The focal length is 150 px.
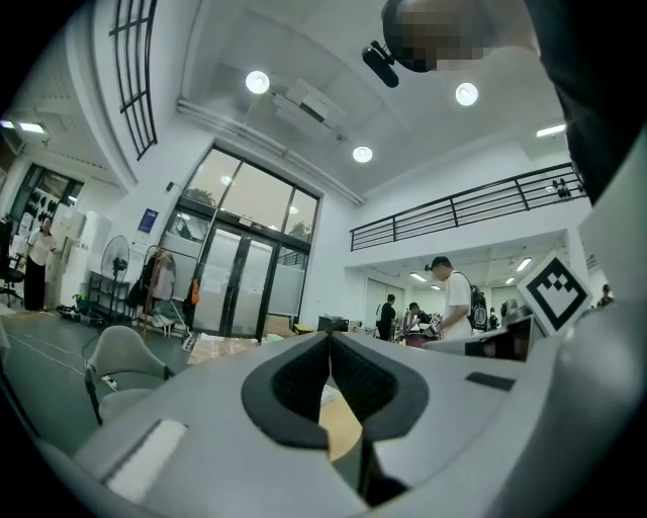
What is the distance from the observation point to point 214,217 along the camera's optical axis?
2710 millimetres

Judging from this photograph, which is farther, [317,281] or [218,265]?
[317,281]

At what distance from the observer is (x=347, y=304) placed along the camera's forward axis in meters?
4.26

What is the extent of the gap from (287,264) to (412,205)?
3.37 meters

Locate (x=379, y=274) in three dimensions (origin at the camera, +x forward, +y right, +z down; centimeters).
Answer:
(534.6, 195.7, 60.5)

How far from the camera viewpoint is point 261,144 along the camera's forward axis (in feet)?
9.91

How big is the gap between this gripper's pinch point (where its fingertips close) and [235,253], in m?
3.41

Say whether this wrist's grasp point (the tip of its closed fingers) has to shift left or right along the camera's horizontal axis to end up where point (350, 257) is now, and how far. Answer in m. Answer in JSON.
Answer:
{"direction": "right", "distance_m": 0.695}

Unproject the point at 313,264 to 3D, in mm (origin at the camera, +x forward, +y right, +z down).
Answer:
(3766, -290, 163)

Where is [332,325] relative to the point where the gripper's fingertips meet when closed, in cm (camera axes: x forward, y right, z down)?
(297.2, 12.9, 137.6)

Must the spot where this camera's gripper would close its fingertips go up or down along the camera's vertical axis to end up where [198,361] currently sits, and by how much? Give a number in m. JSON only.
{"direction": "down", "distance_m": 1.307}

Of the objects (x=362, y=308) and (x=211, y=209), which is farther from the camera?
(x=362, y=308)

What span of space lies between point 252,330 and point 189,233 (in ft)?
7.80

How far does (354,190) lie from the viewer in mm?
4825

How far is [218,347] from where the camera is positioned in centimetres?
203.6

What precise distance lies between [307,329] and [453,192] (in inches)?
170.40

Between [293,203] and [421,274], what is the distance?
4138 millimetres

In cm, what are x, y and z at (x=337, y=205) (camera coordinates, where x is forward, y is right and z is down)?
(455.7, 35.5, -161.0)

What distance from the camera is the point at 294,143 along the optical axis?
3669mm

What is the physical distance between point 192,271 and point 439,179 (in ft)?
18.49

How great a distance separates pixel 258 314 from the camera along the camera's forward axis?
9.935 ft

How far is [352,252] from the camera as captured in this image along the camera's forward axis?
431.9 cm

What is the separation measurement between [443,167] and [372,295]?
4302mm

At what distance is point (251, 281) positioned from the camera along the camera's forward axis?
3.05 metres
